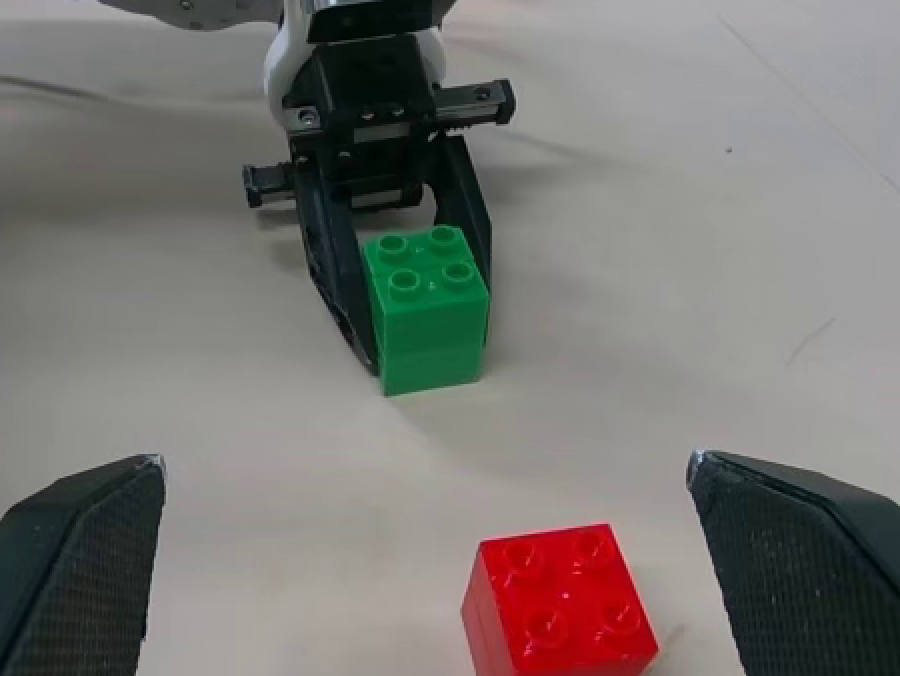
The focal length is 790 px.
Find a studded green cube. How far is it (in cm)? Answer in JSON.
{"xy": [429, 293], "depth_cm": 22.3}
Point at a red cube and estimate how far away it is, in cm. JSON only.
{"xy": [561, 639], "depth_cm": 15.7}
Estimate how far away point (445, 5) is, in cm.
22.0
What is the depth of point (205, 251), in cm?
28.6
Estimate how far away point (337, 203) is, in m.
0.26
